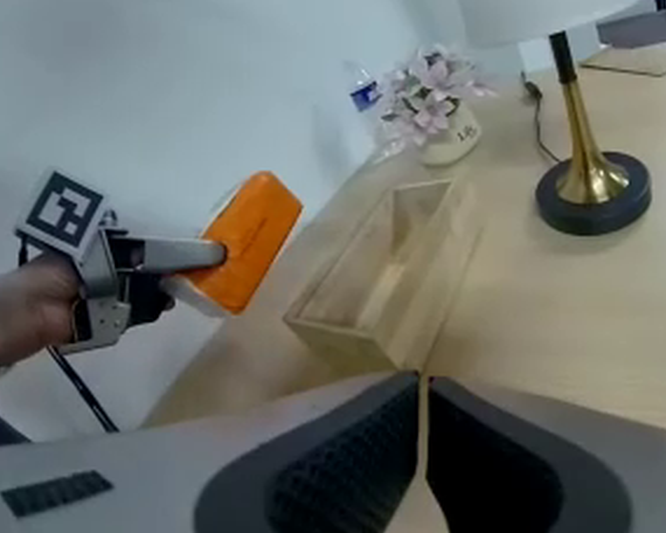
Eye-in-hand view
Give a pixel on the pack, and its distance along the optical axis in mm.
Answer: (x=246, y=244), 364mm
Find any container. Give the pixel, then the depth in mm.
Answer: (x=379, y=267), 435mm
What's the distance from my viewpoint to the spot at pixel (x=403, y=344)?
Answer: 288mm
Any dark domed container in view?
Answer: no
depth from camera for the spot at pixel (x=295, y=344)
Answer: 444mm
